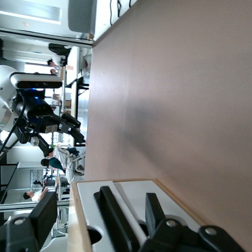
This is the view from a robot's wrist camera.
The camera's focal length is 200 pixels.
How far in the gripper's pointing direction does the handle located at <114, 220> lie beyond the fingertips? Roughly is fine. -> About 0.11m
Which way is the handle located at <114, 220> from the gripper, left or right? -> Right
